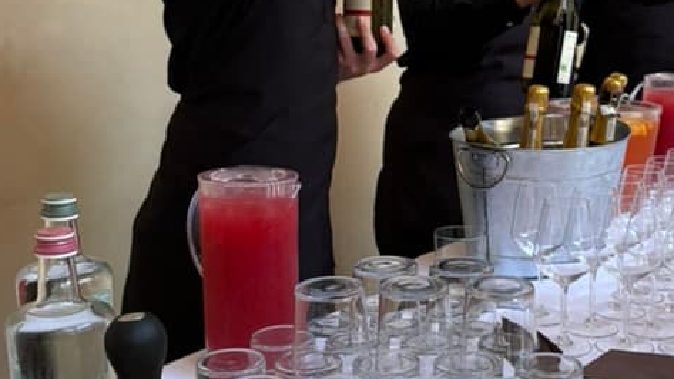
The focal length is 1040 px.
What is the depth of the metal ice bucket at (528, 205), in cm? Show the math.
Opposite edges: (451, 143), (627, 143)
Real size: about 24.0 cm
Apparent size = 627 - 451 = 176 px
Distance = focal length * real size / apparent size = 1040 * 24.0 / 176 = 141.8 cm
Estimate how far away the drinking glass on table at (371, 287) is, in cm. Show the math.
Opposite edges: (412, 261), (368, 326)
Real size: about 9.8 cm
Apparent size = sqrt((412 - 368)^2 + (326 - 261)^2) = 78 px
Distance = focal length * real size / apparent size = 1040 * 9.8 / 78 = 130.7 cm
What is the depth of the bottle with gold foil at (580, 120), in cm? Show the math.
Opposite edges: (586, 84), (575, 148)
Real size: about 9.4 cm
Apparent size = sqrt((586 - 575)^2 + (148 - 84)^2) = 65 px
Distance = focal length * real size / apparent size = 1040 * 9.4 / 65 = 150.4 cm
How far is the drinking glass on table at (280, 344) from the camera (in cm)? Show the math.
Opposite edges: (250, 345), (310, 345)
Real size: about 6.2 cm
Apparent size = 310 - 250 = 60 px
Distance = focal length * real size / apparent size = 1040 * 6.2 / 60 = 107.5 cm
